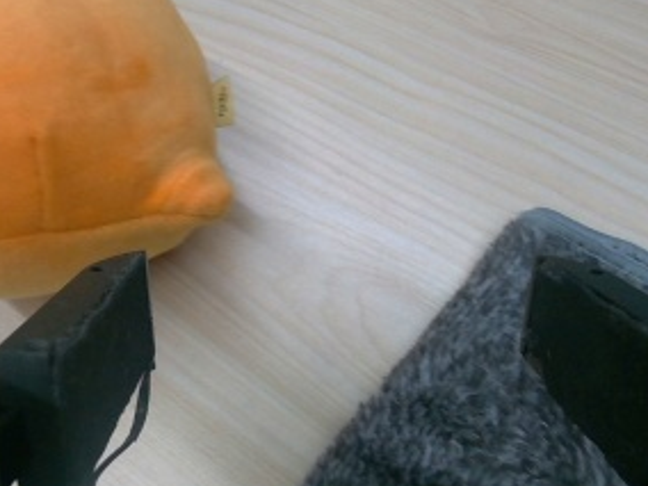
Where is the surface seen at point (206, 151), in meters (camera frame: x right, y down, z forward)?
(-0.038, -0.029, 0.156)

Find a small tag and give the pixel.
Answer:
(224,99)

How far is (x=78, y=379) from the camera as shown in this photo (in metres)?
0.065

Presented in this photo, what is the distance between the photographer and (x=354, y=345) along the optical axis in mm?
184

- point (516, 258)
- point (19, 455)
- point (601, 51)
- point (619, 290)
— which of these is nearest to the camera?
point (19, 455)

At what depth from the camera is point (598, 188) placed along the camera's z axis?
0.220 meters

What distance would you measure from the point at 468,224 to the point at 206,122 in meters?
0.115

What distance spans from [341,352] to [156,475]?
3.01 inches

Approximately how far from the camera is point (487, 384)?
6.26 inches

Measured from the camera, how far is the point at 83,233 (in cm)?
13.5

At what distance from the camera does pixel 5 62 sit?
117 millimetres

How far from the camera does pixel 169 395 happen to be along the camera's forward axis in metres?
0.174

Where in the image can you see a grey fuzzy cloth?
(450, 430)

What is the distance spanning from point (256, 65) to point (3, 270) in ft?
0.536

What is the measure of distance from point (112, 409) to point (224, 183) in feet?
0.293

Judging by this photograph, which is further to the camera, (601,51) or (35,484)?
(601,51)

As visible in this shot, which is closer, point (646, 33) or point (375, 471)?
point (375, 471)

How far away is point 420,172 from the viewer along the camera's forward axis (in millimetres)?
220

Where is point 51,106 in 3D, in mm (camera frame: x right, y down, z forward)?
(-69, -35, 122)
